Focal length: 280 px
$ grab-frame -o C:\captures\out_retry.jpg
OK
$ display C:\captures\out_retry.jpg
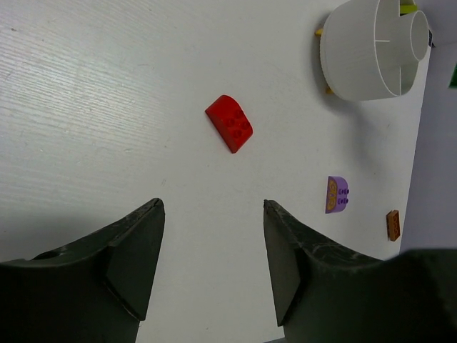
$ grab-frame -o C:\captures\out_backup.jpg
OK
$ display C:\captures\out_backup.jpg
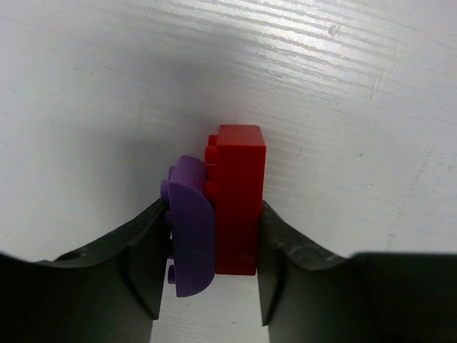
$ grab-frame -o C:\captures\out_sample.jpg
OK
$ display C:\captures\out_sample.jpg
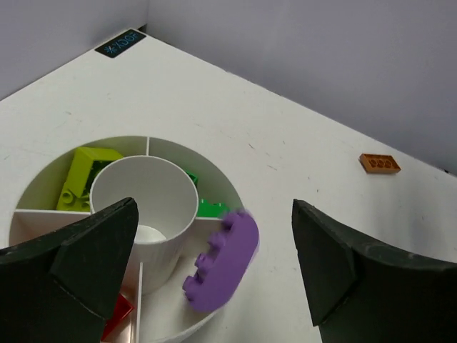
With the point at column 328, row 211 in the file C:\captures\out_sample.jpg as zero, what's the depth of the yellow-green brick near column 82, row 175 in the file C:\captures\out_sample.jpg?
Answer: -16.6 cm
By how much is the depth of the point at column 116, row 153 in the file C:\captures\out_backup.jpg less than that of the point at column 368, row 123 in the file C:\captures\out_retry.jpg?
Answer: 39.5 cm
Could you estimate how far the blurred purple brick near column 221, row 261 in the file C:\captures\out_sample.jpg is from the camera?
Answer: 17.3 cm
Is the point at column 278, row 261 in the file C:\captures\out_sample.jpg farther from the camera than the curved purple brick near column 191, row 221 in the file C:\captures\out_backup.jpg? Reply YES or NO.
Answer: YES
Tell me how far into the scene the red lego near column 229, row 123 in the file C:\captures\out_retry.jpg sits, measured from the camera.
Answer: 31.0 cm
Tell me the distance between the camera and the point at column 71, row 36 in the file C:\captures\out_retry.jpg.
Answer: 23.1 cm
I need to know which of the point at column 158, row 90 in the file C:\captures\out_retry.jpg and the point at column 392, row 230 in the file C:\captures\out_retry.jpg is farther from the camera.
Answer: the point at column 392, row 230 in the file C:\captures\out_retry.jpg
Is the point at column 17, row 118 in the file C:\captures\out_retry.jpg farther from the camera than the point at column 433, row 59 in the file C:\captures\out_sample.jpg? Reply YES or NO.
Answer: NO
